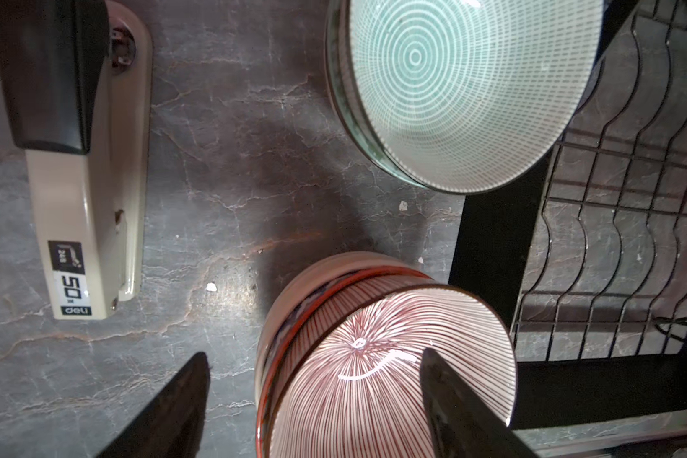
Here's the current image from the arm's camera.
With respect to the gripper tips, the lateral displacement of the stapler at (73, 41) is 8.7 centimeters to the left.
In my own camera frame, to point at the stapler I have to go up.
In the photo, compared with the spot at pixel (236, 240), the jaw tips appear lower.
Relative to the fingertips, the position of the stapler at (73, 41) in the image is higher.
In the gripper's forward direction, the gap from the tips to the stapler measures 5.8 centimeters.
